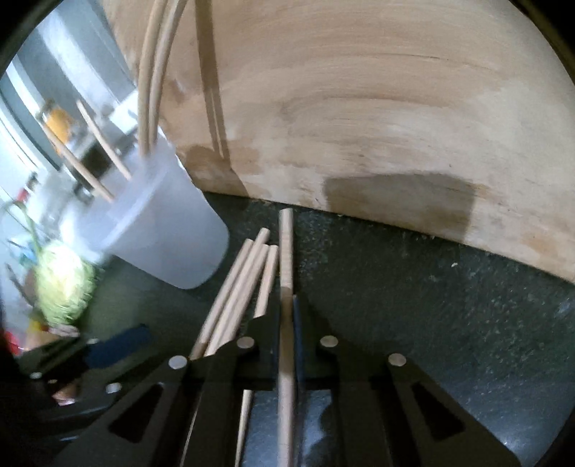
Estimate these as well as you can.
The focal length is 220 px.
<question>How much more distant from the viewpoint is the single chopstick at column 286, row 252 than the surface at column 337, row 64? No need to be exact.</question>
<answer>around 75 mm</answer>
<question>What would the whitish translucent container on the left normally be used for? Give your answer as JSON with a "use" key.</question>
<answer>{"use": "holding things, such as the sticks standing in it"}</answer>
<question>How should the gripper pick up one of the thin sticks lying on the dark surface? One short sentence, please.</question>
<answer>Grip it gently around the middle so it doesn't snap or roll away.</answer>
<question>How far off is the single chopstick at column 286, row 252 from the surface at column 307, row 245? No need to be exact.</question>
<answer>around 16 mm</answer>
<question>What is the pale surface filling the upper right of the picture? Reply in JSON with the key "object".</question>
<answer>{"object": "wooden board"}</answer>
